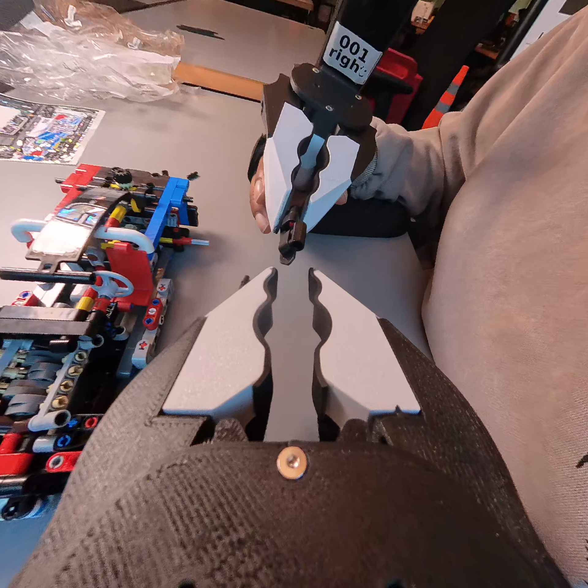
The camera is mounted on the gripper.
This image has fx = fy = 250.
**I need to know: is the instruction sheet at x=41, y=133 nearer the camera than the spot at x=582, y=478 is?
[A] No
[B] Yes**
A

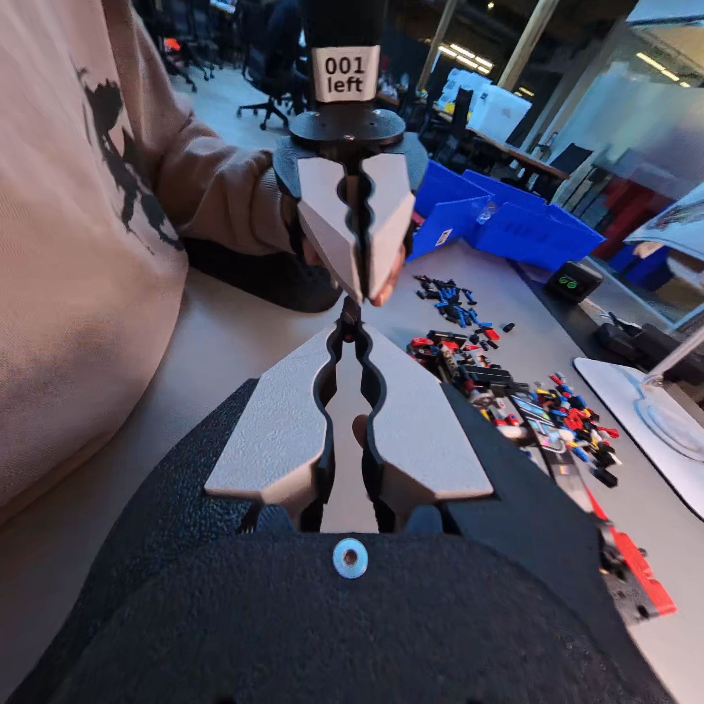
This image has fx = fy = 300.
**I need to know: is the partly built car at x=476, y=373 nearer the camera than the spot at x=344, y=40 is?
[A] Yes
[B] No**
B

